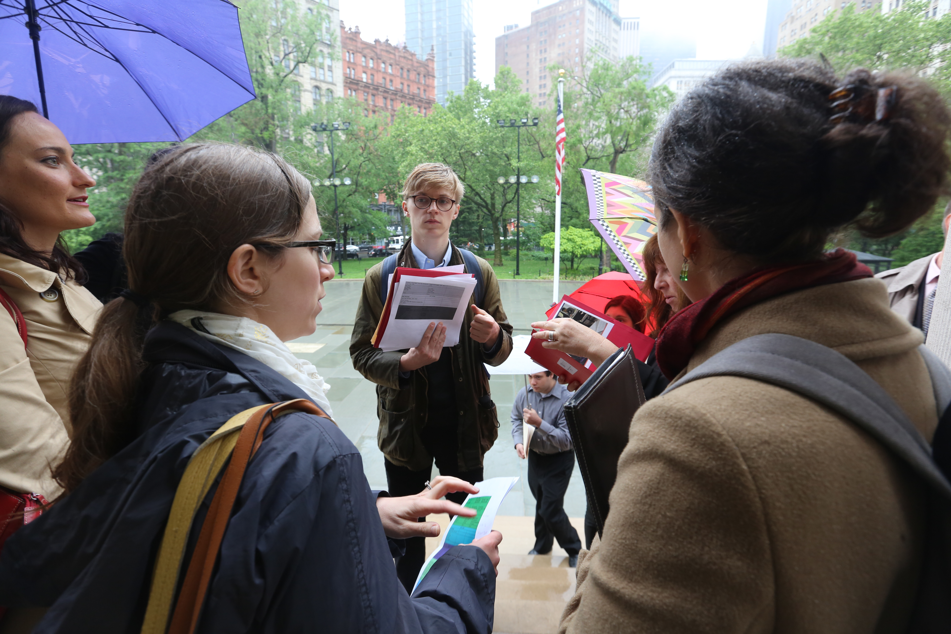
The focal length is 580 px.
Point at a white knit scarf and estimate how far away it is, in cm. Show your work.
Pixel: (260, 350)
Edges: (176, 312), (328, 388)
Span in the image = sqrt((328 - 176)^2 + (388 - 312)^2) = 170 px
Real span: about 23.2 cm
Distance from the camera = focal length * real span / span in the image = 580 * 23.2 / 170 = 79.2 cm
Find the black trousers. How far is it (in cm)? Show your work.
Pixel: (416, 483)
Edges: (402, 584), (454, 405)
Span in the image = sqrt((454 - 402)^2 + (584 - 405)^2) = 186 px
Real span: about 57.9 cm
Distance from the camera = focal length * real span / span in the image = 580 * 57.9 / 186 = 180.5 cm
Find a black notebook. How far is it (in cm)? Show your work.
Pixel: (603, 425)
Edges: (597, 533), (618, 351)
Span in the image = sqrt((618 - 597)^2 + (533 - 351)^2) = 183 px
Real span: about 26.2 cm
Distance from the camera = focal length * real span / span in the image = 580 * 26.2 / 183 = 83.0 cm
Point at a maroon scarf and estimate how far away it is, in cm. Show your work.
Pixel: (745, 297)
Edges: (657, 346), (853, 253)
Span in the image = sqrt((853 - 657)^2 + (346 - 253)^2) = 217 px
Real span: about 25.4 cm
Distance from the camera = focal length * real span / span in the image = 580 * 25.4 / 217 = 67.9 cm
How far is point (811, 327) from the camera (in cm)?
62.3
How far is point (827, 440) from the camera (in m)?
0.564
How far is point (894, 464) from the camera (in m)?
0.579
